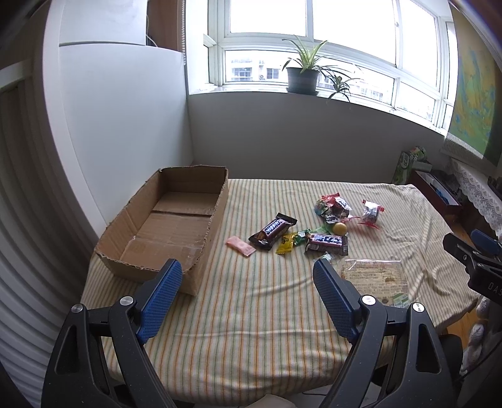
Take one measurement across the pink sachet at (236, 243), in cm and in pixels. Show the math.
Physical size ≈ 4.7 cm
Edge pixels: (228, 238), (252, 253)
Size in the image = √((252 - 228)² + (253 - 238)²) = 28 px
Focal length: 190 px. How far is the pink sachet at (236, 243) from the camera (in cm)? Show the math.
Depth = focal length × physical size / size in the image = 190 × 4.7 / 28 = 31.9 cm
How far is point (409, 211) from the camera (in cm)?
36.9
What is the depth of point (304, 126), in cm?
76.5
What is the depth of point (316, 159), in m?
0.855
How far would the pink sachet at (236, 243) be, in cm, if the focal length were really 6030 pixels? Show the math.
Depth = focal length × physical size / size in the image = 6030 × 4.7 / 28 = 1012.2 cm
